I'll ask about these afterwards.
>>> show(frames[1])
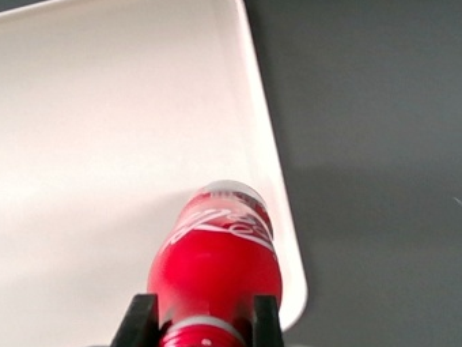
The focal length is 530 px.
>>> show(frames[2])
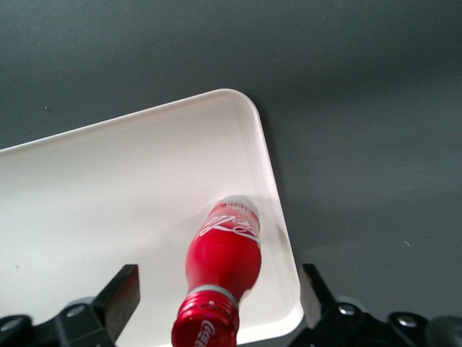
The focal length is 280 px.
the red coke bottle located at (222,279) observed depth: 0.142 metres
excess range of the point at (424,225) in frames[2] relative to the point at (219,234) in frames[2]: 0.108 metres
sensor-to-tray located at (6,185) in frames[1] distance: 0.377 metres
